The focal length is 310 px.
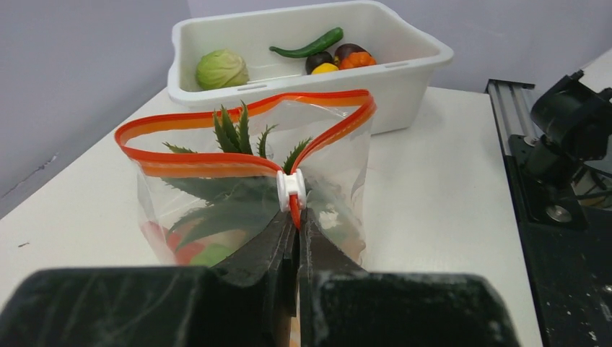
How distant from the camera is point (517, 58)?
66.7 cm

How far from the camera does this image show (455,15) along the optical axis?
2.124ft

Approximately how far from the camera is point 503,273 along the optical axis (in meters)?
0.374

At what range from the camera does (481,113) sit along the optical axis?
61.6cm

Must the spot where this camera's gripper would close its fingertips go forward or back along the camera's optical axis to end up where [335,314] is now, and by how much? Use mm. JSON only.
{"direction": "back", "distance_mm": 118}

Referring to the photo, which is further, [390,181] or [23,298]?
[390,181]

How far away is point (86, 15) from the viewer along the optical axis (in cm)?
55.2

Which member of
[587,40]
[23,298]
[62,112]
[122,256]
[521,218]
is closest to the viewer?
[23,298]

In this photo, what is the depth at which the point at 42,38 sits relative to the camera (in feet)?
1.628

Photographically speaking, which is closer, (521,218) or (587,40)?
(521,218)

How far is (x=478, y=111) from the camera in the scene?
62.2cm

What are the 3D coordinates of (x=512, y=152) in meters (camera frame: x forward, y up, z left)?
(0.524, 0.042, -0.342)

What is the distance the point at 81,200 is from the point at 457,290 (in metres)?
0.564

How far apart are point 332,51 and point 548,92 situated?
16.90 inches

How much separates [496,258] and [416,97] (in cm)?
27.3

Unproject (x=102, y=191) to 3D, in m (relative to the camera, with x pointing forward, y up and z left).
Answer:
(0.479, -0.023, 0.321)

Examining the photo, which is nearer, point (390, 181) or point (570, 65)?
point (390, 181)

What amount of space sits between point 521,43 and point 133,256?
0.807 m

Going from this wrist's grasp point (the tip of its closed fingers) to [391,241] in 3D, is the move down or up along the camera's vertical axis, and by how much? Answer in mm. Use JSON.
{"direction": "down", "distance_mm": 67}

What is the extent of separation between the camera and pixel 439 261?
38.7 centimetres

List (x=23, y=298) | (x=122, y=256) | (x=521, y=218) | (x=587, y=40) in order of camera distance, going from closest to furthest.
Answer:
(x=23, y=298), (x=122, y=256), (x=521, y=218), (x=587, y=40)

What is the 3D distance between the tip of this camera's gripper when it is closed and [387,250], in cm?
28.1

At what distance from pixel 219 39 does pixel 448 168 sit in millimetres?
504

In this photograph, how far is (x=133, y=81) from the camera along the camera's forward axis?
0.676 metres

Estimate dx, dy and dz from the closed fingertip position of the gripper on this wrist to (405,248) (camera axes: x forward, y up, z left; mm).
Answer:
(252, -75, -128)

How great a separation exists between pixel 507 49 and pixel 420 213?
473mm

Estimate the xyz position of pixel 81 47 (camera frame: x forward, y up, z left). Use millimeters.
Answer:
(554, 232, 410)
